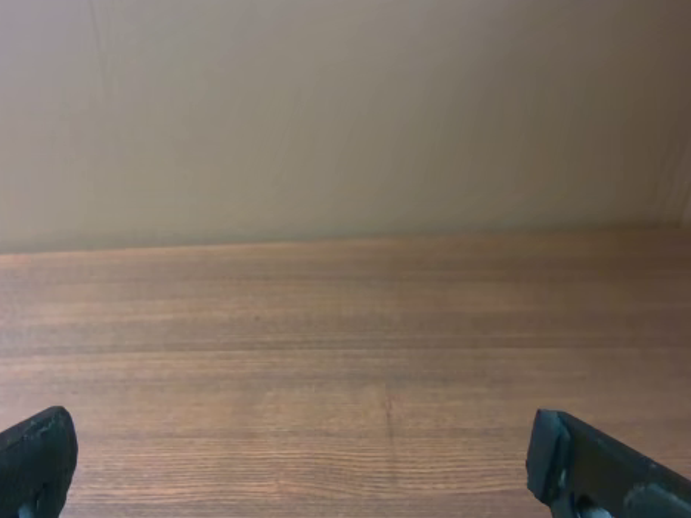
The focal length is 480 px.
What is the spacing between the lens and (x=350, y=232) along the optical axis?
0.643m

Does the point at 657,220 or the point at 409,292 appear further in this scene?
the point at 657,220

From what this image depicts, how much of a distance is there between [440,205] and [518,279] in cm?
15.5

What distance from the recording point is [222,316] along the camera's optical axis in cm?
46.7

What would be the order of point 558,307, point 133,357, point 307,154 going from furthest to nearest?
point 307,154 > point 558,307 > point 133,357

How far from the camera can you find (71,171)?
57.6cm

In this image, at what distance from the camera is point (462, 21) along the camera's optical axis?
21.30 inches

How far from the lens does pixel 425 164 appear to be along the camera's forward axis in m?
0.611

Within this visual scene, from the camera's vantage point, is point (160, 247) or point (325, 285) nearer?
point (325, 285)

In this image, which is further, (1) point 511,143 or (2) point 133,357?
(1) point 511,143

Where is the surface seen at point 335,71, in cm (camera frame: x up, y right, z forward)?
(21.7, -1.2, 55.3)

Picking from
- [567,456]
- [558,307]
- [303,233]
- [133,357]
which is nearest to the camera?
[567,456]

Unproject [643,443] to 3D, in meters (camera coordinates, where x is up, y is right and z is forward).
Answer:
(-0.121, 0.195, 0.328)

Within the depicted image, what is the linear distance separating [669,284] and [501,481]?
34.0 cm

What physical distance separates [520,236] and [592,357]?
246mm

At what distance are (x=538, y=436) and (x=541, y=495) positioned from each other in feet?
0.037

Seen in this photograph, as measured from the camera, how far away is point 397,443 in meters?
0.326

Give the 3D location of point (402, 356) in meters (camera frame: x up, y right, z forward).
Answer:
(-0.082, 0.047, 0.410)

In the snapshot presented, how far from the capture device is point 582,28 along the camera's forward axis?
21.86 inches

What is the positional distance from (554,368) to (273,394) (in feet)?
0.739

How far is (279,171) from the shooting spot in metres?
0.599

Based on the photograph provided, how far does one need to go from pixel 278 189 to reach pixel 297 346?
9.92 inches

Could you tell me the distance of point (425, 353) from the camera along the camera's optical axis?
414 mm
